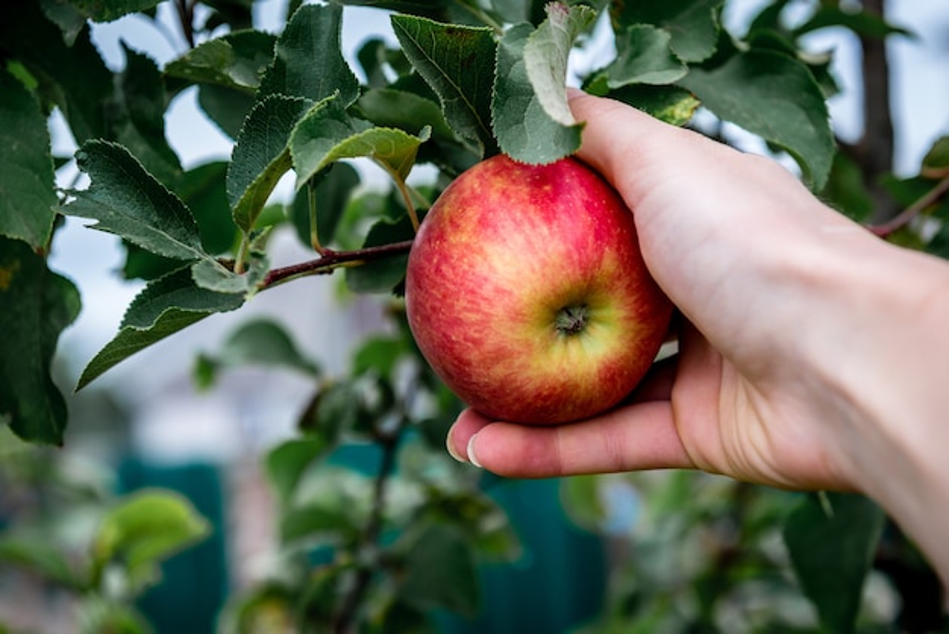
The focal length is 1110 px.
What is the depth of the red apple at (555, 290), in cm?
28.3
